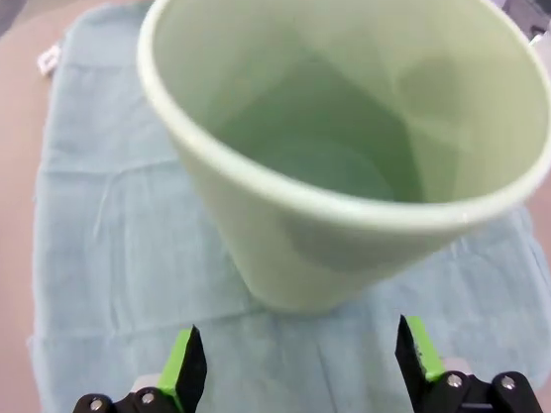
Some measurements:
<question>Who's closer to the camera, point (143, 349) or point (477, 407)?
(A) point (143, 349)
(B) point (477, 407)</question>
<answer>(B) point (477, 407)</answer>
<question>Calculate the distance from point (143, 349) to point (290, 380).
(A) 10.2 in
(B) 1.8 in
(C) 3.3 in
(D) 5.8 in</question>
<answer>(C) 3.3 in</answer>
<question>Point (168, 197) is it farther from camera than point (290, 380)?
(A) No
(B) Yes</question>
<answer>(B) Yes</answer>
